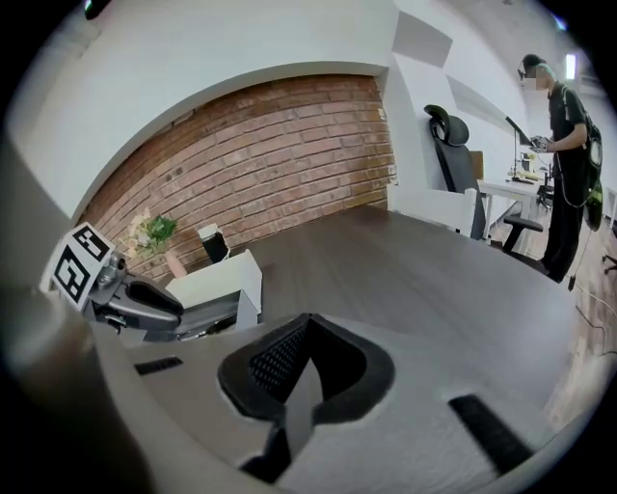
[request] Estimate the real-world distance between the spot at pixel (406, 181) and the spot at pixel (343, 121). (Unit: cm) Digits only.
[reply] 43.8
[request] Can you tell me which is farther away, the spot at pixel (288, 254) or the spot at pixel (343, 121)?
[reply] spot at pixel (343, 121)
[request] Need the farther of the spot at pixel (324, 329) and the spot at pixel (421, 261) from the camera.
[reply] spot at pixel (421, 261)
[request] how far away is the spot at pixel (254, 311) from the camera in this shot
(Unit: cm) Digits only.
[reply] 24.1
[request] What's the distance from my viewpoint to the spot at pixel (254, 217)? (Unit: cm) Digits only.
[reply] 64.8
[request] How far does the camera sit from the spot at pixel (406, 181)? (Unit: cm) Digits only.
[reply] 64.7
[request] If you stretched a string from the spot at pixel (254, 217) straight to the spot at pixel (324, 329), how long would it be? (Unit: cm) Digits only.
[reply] 64.8
